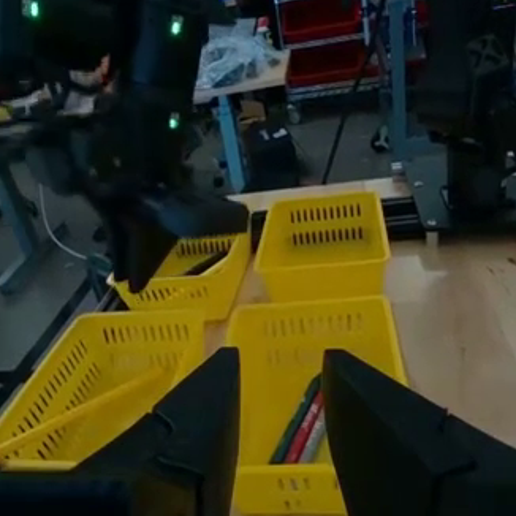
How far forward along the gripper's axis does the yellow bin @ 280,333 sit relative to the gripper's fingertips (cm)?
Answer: 25.5
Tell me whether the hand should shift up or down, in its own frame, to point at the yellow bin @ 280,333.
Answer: down
